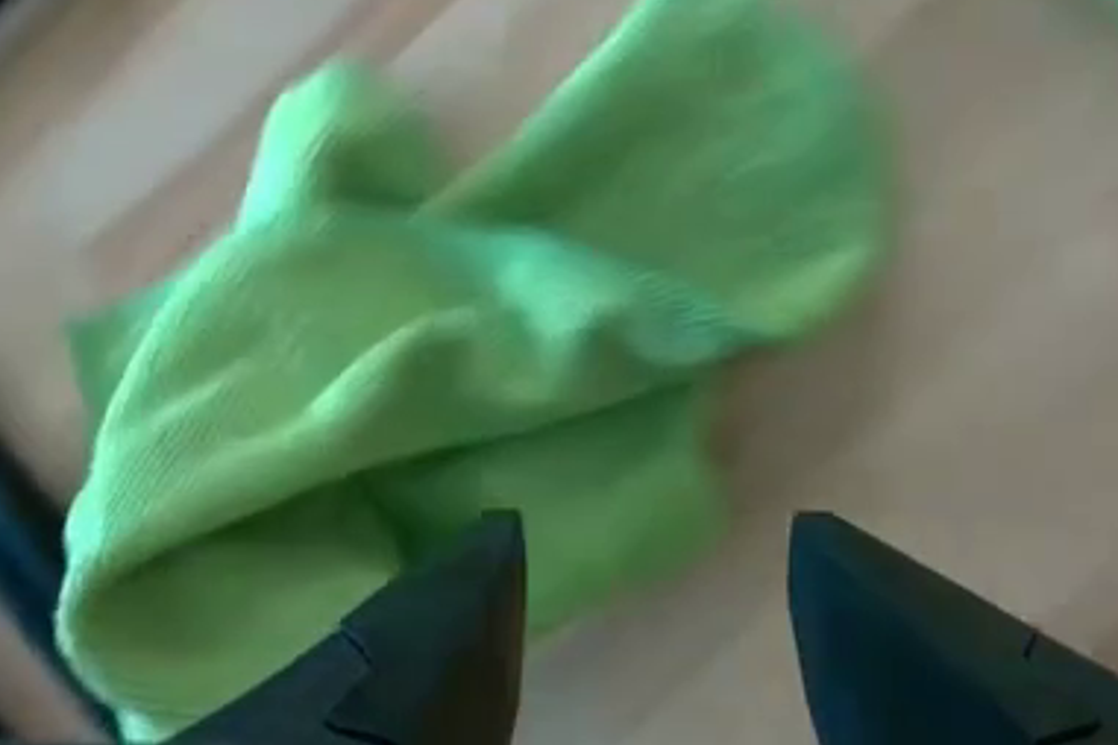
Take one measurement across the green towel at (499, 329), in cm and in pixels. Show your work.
Real size: about 19.0 cm
Edge pixels: (96, 445), (880, 221)
Size in pixels = sqrt((880 - 96)^2 + (445 - 221)^2) = 815 px
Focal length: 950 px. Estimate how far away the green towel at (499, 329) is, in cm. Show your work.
Distance from the camera = focal length * real size / size in pixels = 950 * 19.0 / 815 = 22.1 cm
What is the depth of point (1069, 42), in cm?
23.9
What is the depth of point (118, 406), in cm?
21.5
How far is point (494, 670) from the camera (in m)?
0.08
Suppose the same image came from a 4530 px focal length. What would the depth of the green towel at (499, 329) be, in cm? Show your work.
Distance from the camera = focal length * real size / size in pixels = 4530 * 19.0 / 815 = 105.6 cm
